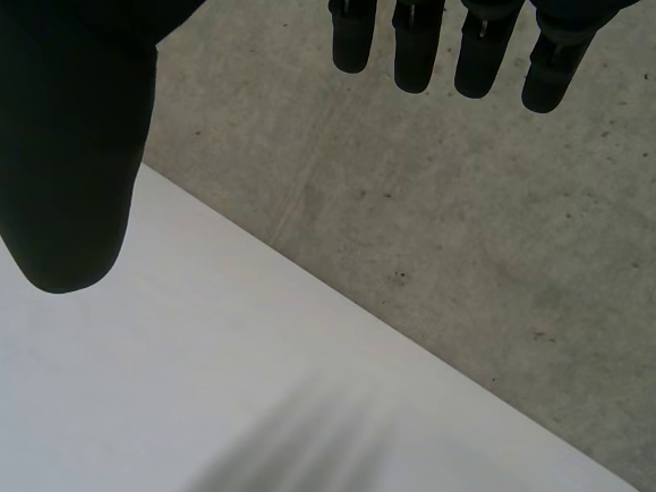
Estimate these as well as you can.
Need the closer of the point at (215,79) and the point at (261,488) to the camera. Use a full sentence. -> In the comparison between the point at (215,79) and the point at (261,488), the closer to the camera is the point at (261,488).
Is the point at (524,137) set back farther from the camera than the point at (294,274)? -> no
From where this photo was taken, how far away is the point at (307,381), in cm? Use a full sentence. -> The z-distance from the camera to the point at (307,381) is 43.1 cm.
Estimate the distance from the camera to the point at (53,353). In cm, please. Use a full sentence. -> Relative to the camera, the point at (53,353) sits at a depth of 31.5 cm.
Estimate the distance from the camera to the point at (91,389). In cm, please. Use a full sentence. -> The distance from the camera to the point at (91,389) comes out to 30.3 cm.
